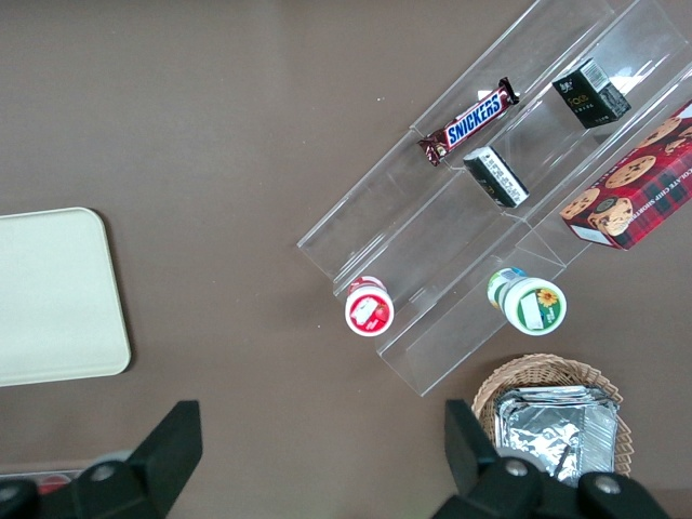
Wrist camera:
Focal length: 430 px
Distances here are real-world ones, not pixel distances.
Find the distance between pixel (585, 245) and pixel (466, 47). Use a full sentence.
As the crow flies, pixel (585, 245) to pixel (466, 47) is 313 millimeters.
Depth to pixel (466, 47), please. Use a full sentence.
In camera coordinates, pixel (466, 47) has a depth of 581 millimeters.
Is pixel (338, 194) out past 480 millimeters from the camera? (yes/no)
Yes.
